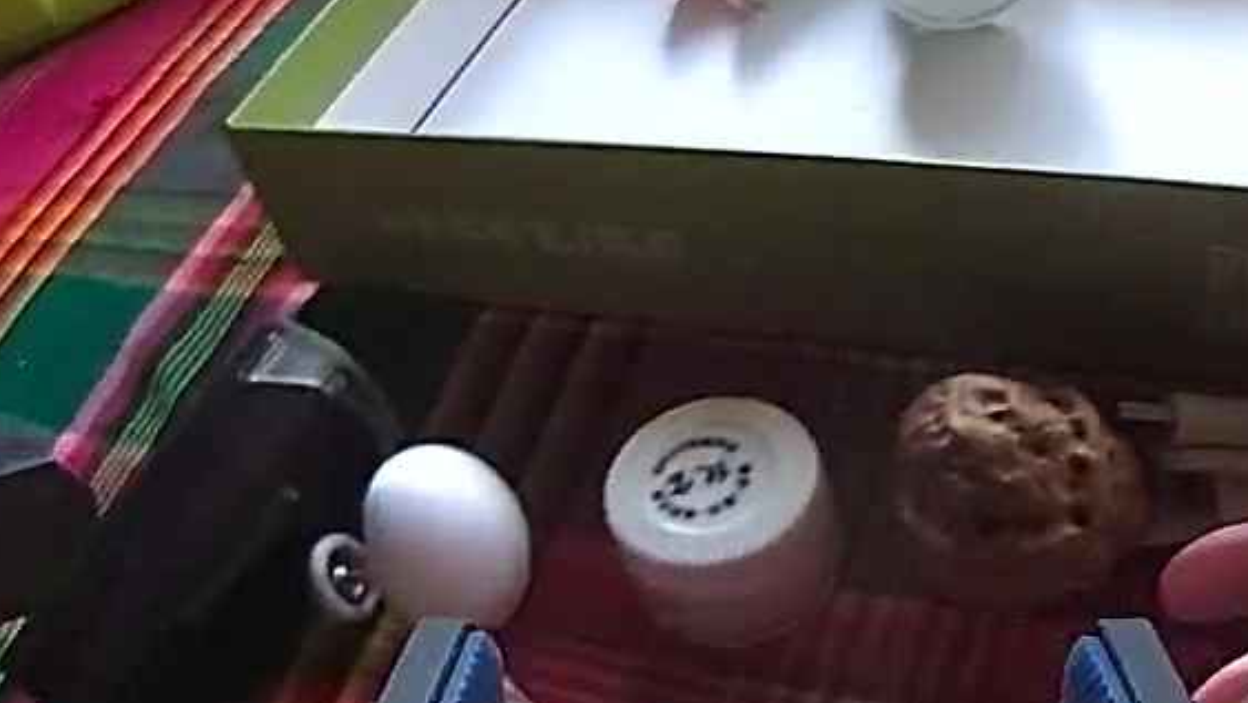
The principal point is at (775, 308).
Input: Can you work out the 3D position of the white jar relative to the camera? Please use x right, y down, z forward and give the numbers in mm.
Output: (-6, 25, 159)
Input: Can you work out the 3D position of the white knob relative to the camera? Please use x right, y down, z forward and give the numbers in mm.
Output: (-39, 27, 165)
